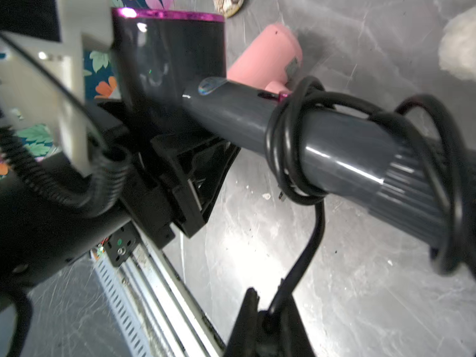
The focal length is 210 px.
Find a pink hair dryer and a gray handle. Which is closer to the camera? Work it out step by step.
Pink hair dryer: pixel (263, 68), depth: about 29.2 cm
Gray handle: pixel (336, 157), depth: about 9.0 cm
Comparison: 9.0 < 29.2
Closer: gray handle
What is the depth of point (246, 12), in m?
0.418
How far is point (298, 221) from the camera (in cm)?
29.9
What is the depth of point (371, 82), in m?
0.301
